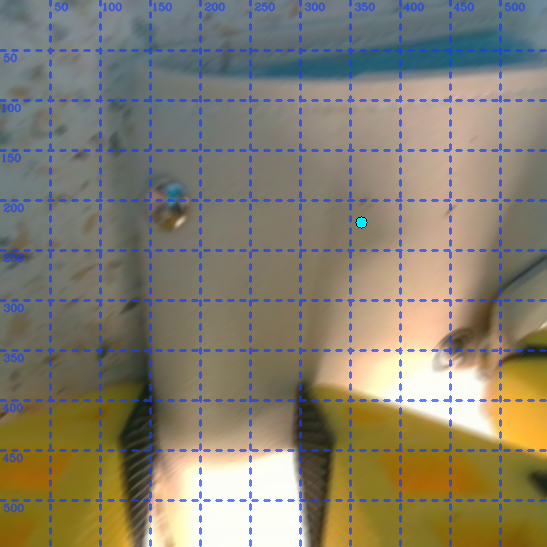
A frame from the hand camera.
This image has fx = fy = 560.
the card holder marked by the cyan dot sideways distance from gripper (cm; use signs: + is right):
+2
